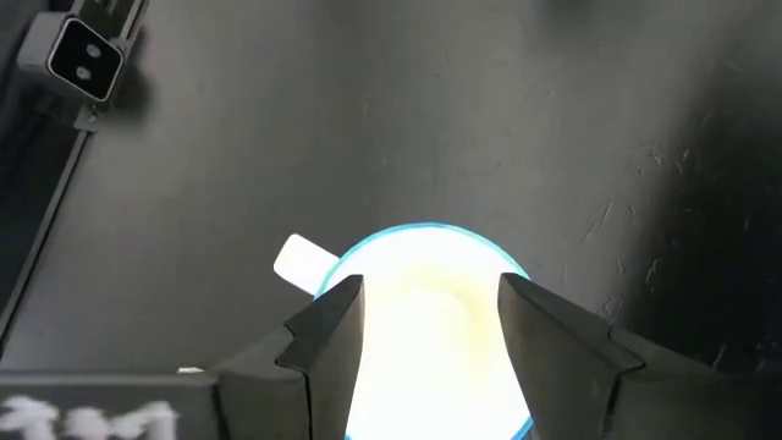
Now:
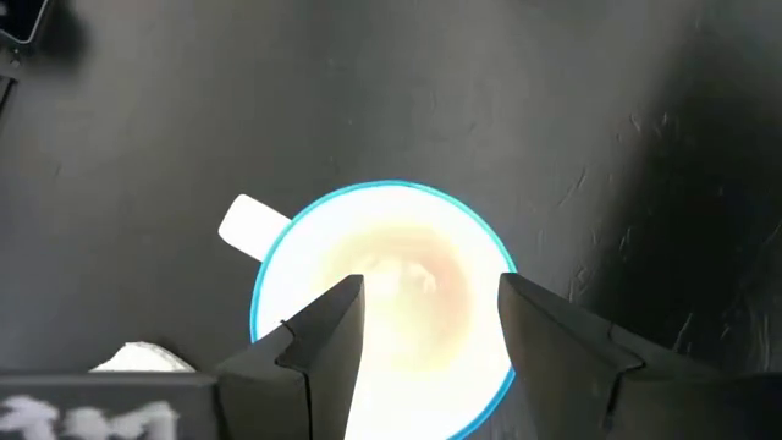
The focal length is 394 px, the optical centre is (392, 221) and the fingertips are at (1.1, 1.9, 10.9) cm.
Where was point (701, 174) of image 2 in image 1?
[726, 207]
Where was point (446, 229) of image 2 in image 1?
[478, 268]
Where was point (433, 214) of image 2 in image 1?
[464, 252]
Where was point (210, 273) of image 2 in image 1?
[266, 307]
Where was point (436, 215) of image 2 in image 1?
[467, 253]
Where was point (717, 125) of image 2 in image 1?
[739, 160]
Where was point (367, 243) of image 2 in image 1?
[406, 282]
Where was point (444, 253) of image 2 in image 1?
[476, 290]
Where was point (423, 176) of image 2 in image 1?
[454, 217]
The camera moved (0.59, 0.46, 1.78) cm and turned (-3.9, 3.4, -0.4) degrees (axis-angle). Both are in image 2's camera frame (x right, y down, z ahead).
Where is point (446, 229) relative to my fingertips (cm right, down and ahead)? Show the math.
Match in image 1: (478, 268)
Lens distortion: small
With the camera's turn undone = (478, 268) rotated by (3.9, -3.4, 0.4) degrees = (453, 241)
Disparity in y = 241 - 229 = 12 px
Pixels from centre = 241 - 221 = 20 px
Depth = (focal length * move down - pixels from centre * move ahead) / disparity = (394 * 0.46 - 20 * 1.78) / 12 = (181.24 - 35.6) / 12 = 145.64 / 12 = 12.1 cm
Right of the camera = (x - centre x) * depth / focal length = (446 - 392) * 12.1 / 394 = 1.7 cm
Down from the camera = (y - centre y) * depth / focal length = (229 - 221) * 12.1 / 394 = 0.2 cm
From the fingertips = (right, down, depth) - fingertips = (1.7, 0.2, 12.1) - (1.1, 1.9, 10.9) = (0.6, -1.7, 1.2) cm
Between the fingers? no
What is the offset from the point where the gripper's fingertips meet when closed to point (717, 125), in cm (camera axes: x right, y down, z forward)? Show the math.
Match in image 1: (739, 160)
Lens distortion: small
With the camera's turn undone = (739, 160) rotated by (3.9, -3.4, 0.4) degrees = (704, 138)
Disparity in x = 704 - 717 = -13 px
Pixels from centre = 704 - 392 = 312 px
Depth = (focal length * move right - pixels from centre * move ahead) / disparity = (394 * 0.59 - 312 * 1.78) / (-13) = (232.46 - 555.36) / (-13) = -322.9 / (-13) = 24.8 cm
Right of the camera: about 20.8 cm
Down from the camera: about -6.2 cm
From the fingertips = (right, down, depth) - fingertips = (20.8, -6.2, 24.8) - (1.1, 1.9, 10.9) = (19.7, -8.1, 13.9) cm
Between the fingers? no
